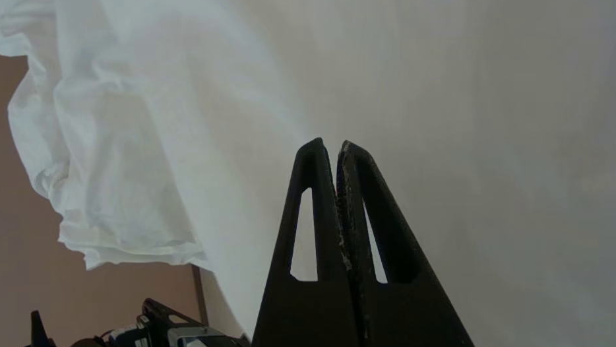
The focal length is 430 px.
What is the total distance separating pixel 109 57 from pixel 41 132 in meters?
0.367

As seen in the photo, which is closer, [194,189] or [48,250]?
[194,189]

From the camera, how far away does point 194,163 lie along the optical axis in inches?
10.27

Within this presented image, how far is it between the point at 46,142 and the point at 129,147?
0.323m

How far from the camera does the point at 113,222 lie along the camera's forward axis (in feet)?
1.754

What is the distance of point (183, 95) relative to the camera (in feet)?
0.826

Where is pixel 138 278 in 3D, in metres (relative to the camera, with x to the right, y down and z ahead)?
(-0.877, 0.538, 2.195)

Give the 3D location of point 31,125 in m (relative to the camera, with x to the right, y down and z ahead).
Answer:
(-0.444, -0.078, 0.679)

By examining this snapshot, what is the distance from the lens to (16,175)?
1.762m

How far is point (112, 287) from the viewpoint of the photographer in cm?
209.3

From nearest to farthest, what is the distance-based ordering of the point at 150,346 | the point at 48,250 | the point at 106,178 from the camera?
the point at 106,178 < the point at 150,346 < the point at 48,250

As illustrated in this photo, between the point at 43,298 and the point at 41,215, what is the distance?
15.08 inches

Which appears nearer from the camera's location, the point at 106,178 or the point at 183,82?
the point at 183,82

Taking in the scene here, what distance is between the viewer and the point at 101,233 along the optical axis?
1.869 feet

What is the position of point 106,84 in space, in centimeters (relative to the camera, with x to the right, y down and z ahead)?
(-21.0, -9.3, 44.1)

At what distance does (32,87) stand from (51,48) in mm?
70

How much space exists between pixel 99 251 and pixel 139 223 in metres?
0.130

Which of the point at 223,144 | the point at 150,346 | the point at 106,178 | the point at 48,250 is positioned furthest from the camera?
the point at 48,250

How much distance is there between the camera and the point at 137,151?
47.5 cm

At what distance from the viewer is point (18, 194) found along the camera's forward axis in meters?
1.782

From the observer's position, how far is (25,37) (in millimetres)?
657

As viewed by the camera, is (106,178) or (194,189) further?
(106,178)

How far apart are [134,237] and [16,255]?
1.643 m
